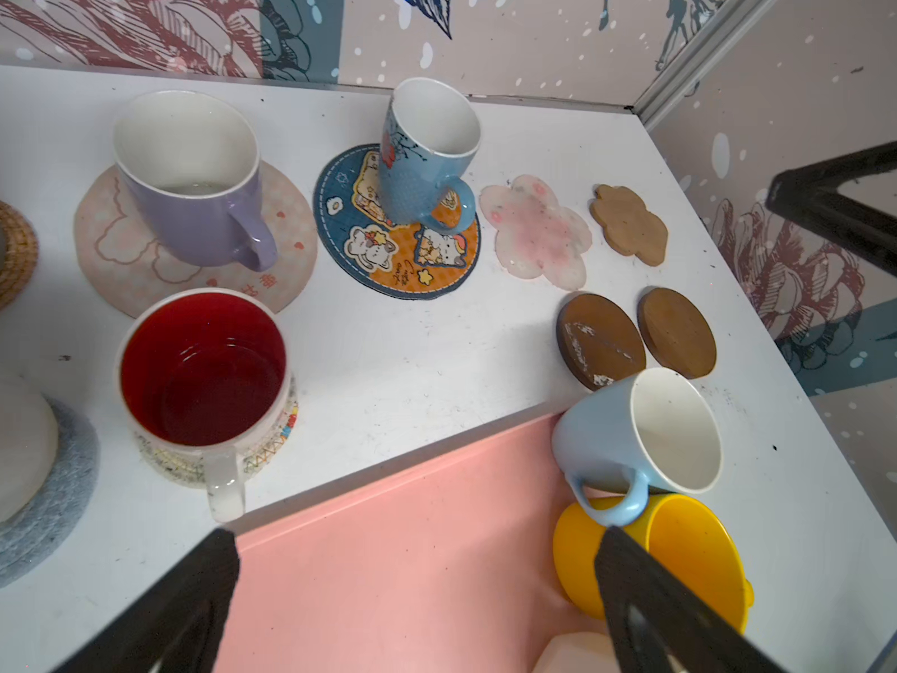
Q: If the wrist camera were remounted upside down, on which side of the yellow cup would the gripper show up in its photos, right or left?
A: right
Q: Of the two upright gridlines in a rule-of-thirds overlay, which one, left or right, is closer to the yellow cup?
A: right
